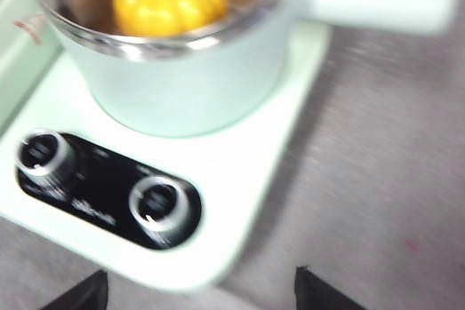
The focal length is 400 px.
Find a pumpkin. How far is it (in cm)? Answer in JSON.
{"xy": [167, 1], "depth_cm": 25.8}
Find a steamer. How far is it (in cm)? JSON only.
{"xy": [184, 84], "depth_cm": 22.2}
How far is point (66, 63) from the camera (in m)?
0.310
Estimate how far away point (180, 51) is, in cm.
19.8
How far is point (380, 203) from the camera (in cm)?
30.2
